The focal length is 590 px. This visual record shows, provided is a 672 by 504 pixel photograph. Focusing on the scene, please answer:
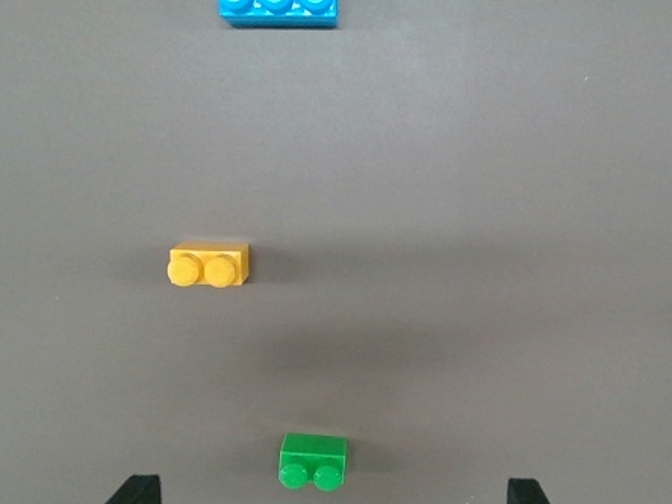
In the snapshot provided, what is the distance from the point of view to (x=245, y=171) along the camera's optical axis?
0.55 m

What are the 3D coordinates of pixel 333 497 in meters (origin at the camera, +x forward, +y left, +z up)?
(0.607, 0.002, -0.257)

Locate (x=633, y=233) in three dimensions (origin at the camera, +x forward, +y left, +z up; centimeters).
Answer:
(54.3, -28.5, 1.7)

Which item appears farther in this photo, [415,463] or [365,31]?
[415,463]

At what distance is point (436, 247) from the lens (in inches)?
21.75

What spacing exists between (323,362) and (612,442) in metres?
0.31

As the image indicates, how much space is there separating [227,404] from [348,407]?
12.1cm

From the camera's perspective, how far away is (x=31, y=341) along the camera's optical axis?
58.2 centimetres

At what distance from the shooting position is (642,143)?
0.53 metres

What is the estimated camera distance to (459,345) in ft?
1.87

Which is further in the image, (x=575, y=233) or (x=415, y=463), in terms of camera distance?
(x=415, y=463)

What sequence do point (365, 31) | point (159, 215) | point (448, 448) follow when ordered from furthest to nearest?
1. point (448, 448)
2. point (159, 215)
3. point (365, 31)

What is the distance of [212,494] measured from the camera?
0.61 metres

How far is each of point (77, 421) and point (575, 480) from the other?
1.695 feet

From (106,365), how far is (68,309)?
0.07m

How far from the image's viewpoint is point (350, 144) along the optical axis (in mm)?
537

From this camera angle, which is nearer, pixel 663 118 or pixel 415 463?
pixel 663 118

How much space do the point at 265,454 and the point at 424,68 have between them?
40.8 cm

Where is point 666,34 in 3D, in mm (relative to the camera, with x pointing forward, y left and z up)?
(508, -295, 195)

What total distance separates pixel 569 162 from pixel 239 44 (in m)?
0.32

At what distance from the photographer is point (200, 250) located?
20.65 inches

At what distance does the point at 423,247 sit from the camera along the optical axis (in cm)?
55.3

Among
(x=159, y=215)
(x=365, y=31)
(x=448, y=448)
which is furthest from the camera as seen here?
(x=448, y=448)
